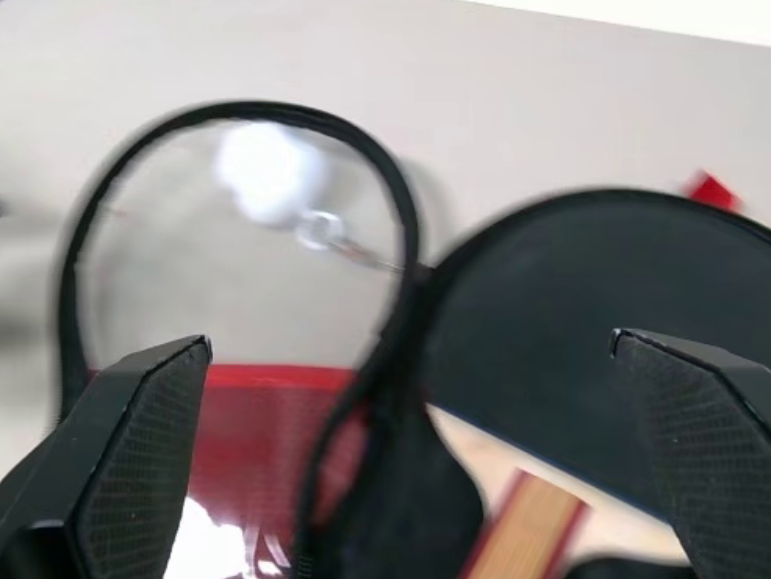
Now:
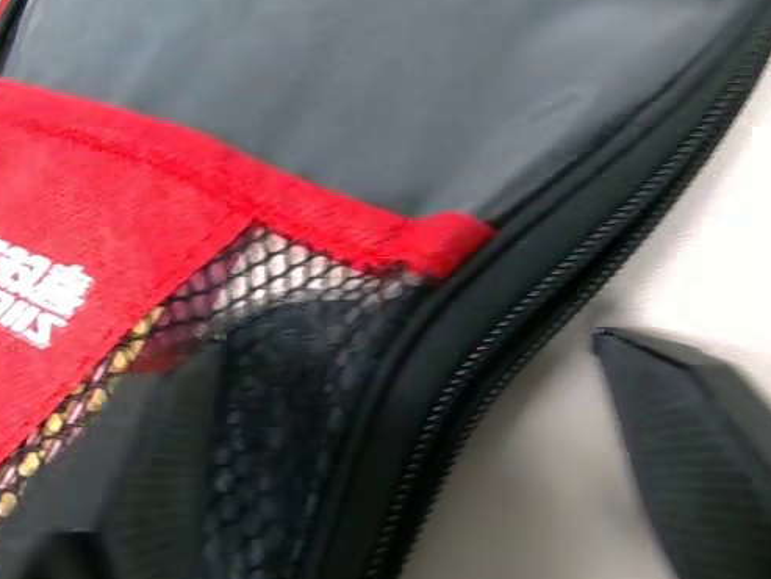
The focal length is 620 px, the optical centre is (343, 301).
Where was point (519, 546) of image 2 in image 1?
out of view
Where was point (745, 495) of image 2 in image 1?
on the gripper
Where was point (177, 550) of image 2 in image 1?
on the gripper
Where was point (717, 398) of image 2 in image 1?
on the gripper
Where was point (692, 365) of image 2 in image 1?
on the gripper
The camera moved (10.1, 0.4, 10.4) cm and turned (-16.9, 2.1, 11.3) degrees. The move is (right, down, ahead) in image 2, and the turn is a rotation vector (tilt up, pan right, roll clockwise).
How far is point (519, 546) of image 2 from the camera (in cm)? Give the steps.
Match in image 1: out of view, so can't triangulate
Estimated depth ≈ 10.5 cm
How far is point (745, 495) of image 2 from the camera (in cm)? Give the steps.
Match in image 1: it moves with the camera, so can't triangulate
Estimated depth ≈ 6.8 cm
